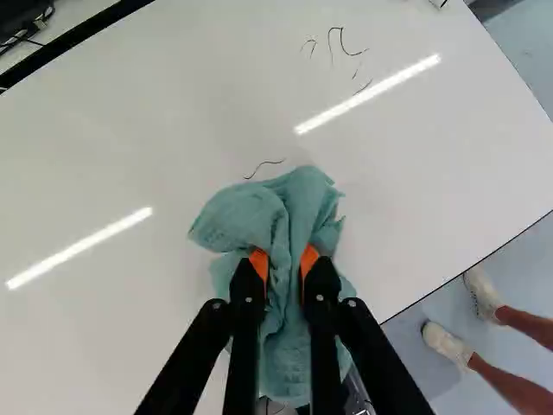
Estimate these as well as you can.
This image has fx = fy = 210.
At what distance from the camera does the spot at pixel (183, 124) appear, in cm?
30.3 cm
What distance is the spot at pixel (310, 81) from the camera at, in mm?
308 mm
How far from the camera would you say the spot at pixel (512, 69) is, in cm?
30.7 cm
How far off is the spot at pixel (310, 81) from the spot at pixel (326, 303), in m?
0.318 m
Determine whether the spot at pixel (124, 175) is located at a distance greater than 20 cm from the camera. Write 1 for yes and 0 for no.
1
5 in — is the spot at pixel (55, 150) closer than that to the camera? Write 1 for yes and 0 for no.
0
